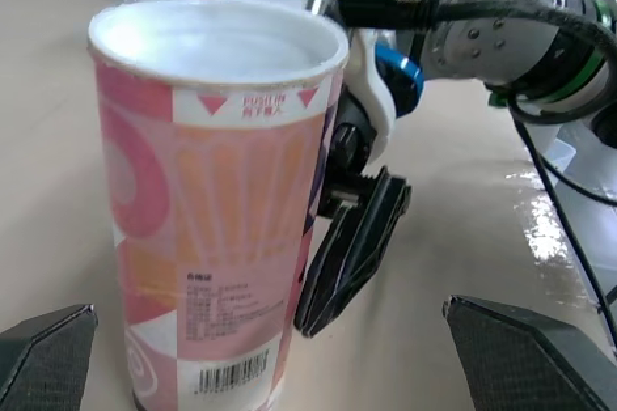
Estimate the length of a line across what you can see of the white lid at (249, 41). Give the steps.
Actual span ≈ 6.3 cm
Edges: (91, 41), (347, 41)
Apparent span = 347 - 91 = 256 px
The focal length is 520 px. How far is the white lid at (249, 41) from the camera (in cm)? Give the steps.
Depth = focal length · actual span / apparent span = 520 · 6.3 / 256 = 12.8 cm
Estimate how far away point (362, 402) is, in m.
0.210
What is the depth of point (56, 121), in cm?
38.0
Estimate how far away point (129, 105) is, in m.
0.115
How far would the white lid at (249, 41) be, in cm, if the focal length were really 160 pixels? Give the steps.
Depth = focal length · actual span / apparent span = 160 · 6.3 / 256 = 3.9 cm
